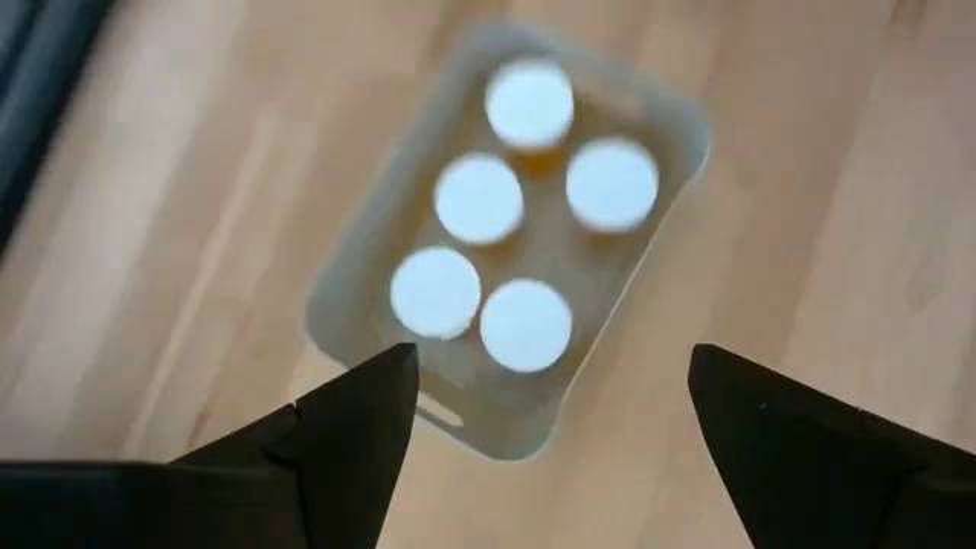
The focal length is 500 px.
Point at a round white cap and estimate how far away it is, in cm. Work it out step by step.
Position in the image: (435, 287)
Edges: (415, 333), (455, 252)
Span in the image = sqrt((455 - 415)**2 + (333 - 252)**2) = 90 px
Physical span ~ 4.4 cm
Depth = focal length * physical span / span in the image = 500 * 4.4 / 90 = 24.4 cm
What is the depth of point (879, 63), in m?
0.312
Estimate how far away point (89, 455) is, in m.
0.316
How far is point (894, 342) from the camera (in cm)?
29.1
